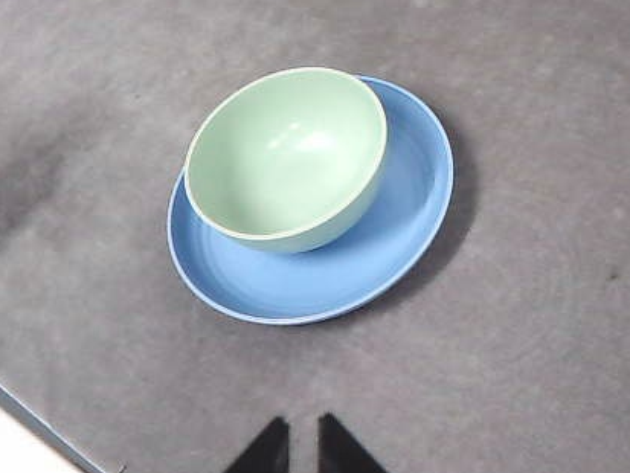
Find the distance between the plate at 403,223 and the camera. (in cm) about 44.3 centimetres
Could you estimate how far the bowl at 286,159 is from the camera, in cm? about 49.2 centimetres
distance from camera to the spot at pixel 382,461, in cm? about 37.5 centimetres
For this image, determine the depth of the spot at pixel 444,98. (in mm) about 497 millimetres
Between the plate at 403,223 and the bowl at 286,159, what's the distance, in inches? about 4.0 inches
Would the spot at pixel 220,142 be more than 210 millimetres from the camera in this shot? yes
